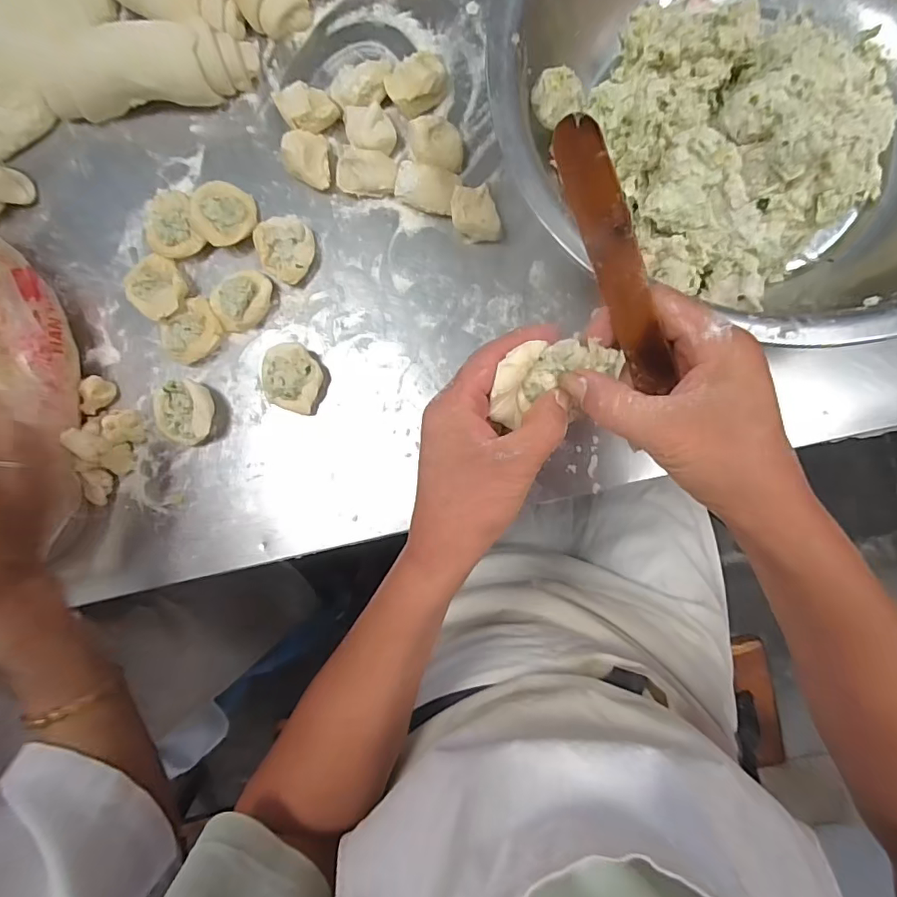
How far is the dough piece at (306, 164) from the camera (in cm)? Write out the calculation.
Edges: (310, 131), (310, 186)
Actual size ≈ 4.9 cm
Size in pixels = 186 − 131 = 55 px
Focal length ≈ 500 px
Distance from the camera = focal length × actual size ÷ size in pixels = 500 × 4.9 ÷ 55 = 44.5 cm
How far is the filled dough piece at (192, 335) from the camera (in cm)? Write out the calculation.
Edges: (167, 353), (214, 312)
Actual size ≈ 5.6 cm
Size in pixels = √((214 − 167)² + (353 − 312)²) = 62 px
Distance from the camera = focal length × actual size ÷ size in pixels = 500 × 5.6 ÷ 62 = 45.2 cm
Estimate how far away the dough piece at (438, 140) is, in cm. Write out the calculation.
Edges: (434, 114), (435, 166)
Actual size ≈ 4.5 cm
Size in pixels = √((435 − 434)² + (166 − 114)²) = 52 px
Distance from the camera = focal length × actual size ÷ size in pixels = 500 × 4.5 ÷ 52 = 43.3 cm
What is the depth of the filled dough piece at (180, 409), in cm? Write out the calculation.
Edges: (185, 378), (185, 446)
Actual size ≈ 6.0 cm
Size in pixels = 446 − 378 = 68 px
Distance from the camera = focal length × actual size ÷ size in pixels = 500 × 6.0 ÷ 68 = 44.1 cm
